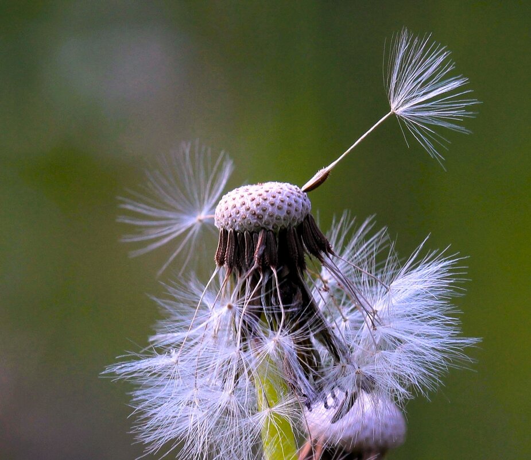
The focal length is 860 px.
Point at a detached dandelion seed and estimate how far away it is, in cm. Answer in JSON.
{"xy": [177, 200], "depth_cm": 8.7}
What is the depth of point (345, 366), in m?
0.064
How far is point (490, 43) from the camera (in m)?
0.118
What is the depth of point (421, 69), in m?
0.070
